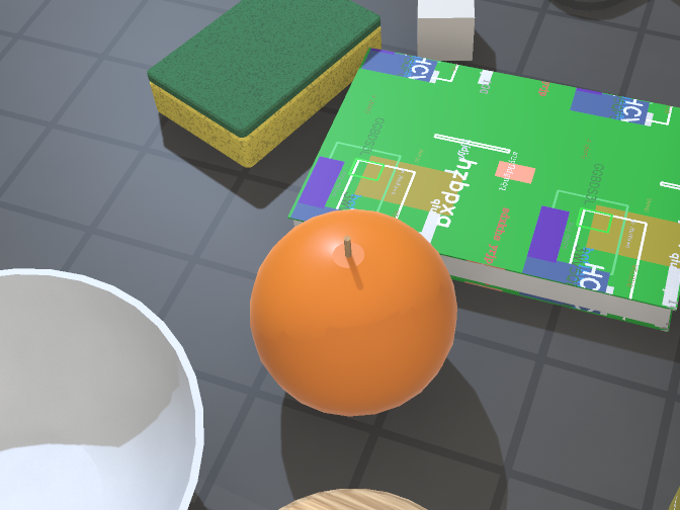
If I drew a straight line from the sponge at (263, 71) to the book at (520, 181), how long would it be? -> about 143 mm
If I drew a straight line from the point at (296, 9) to the block at (445, 29), how long would it be? -> about 80 mm
If I drew a straight line from the point at (298, 19) to the point at (388, 291), how long would it be? -> about 218 mm
If I drew a straight line from the point at (129, 405) to the point at (226, 263), how long would it be? -> about 90 mm
If I drew a straight line from the point at (305, 250) to the point at (5, 473), how long would it be? -> about 156 mm
